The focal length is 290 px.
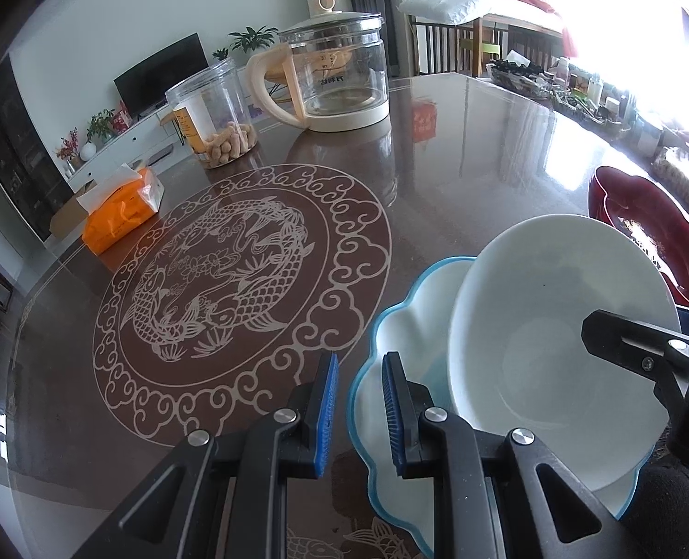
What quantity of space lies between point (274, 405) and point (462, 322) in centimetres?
13.8

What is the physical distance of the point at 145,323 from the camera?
238mm

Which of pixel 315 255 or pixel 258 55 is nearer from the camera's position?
pixel 315 255

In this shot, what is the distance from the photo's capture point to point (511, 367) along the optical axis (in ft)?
0.364

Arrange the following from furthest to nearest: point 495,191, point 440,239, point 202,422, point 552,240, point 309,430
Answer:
point 495,191 > point 440,239 > point 202,422 > point 552,240 > point 309,430

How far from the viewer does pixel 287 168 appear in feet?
1.141

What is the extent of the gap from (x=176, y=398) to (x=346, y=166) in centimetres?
30.2

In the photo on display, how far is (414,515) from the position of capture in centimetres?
8.4

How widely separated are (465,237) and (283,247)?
16.4 centimetres

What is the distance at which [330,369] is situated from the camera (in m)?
0.101

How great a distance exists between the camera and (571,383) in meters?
0.096

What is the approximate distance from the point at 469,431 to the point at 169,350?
0.241 metres

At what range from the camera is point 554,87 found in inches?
21.01

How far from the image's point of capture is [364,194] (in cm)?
28.6

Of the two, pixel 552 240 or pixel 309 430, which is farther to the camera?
pixel 552 240

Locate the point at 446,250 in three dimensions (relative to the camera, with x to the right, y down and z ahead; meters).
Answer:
(0.084, -0.025, 0.226)

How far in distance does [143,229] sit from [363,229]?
1.084 feet

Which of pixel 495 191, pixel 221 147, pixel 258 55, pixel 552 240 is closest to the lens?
pixel 552 240

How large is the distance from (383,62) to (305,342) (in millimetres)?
405

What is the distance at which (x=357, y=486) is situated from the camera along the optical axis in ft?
0.445

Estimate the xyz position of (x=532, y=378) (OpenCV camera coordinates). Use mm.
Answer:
(88, 46, 108)

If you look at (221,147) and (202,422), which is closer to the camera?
(202,422)

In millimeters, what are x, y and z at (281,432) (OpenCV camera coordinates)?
(-18, 43, 70)
